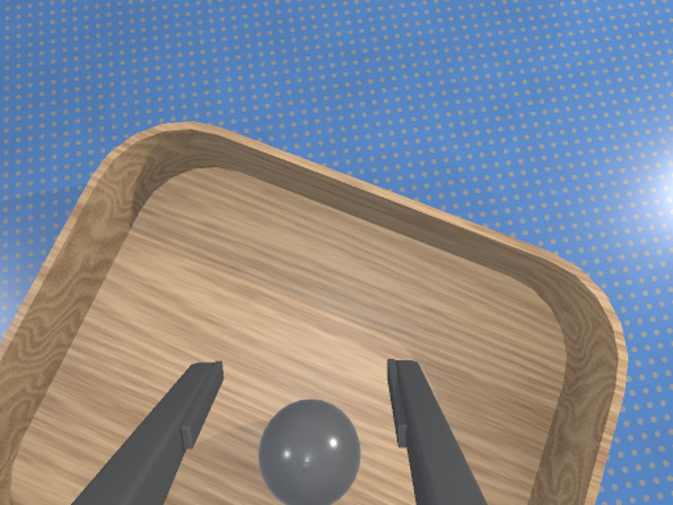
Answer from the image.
(1) What distance is the ball at (x=309, y=454) from the camera at? [centimetres]
Solution: 23 cm
(2) The spot at pixel (x=412, y=9) or the spot at pixel (x=366, y=186): which one is nearer the camera?
Solution: the spot at pixel (x=366, y=186)
(3) At what distance from the camera does the bin at (x=296, y=326) appear? [centimetres]
Solution: 30 cm
(4) Work out how far the ball at (x=309, y=454) is from the spot at pixel (x=289, y=446). [centimetres]
Solution: 1 cm
(5) Is it the spot at pixel (x=555, y=434) or the spot at pixel (x=84, y=65) that's farther from the camera?
Solution: the spot at pixel (x=84, y=65)
(6) Compute the norm of the vector from the spot at pixel (x=258, y=425) to the bin at (x=296, y=326). [centimetres]
Solution: 6 cm
(7) Estimate the distance from the camera to the spot at pixel (x=258, y=425). [centimetres]
Solution: 29 cm
(8) By what amount is the spot at pixel (x=431, y=288) deeper than the spot at pixel (x=289, y=446)? [centimetres]
Solution: 7 cm
